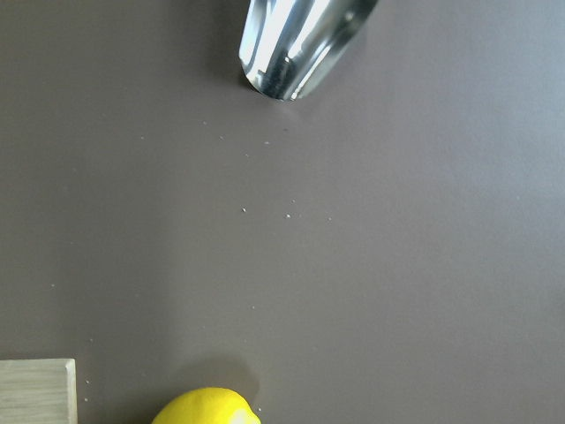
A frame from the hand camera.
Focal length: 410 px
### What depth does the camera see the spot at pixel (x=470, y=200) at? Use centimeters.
38.8 centimeters

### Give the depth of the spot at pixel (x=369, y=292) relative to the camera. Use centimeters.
38.1 centimeters

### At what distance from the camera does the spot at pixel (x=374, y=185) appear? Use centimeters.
37.7 centimeters

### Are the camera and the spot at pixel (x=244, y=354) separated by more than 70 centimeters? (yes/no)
no

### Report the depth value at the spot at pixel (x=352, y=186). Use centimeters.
37.5 centimeters

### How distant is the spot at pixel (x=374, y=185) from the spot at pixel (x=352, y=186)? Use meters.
0.021 meters

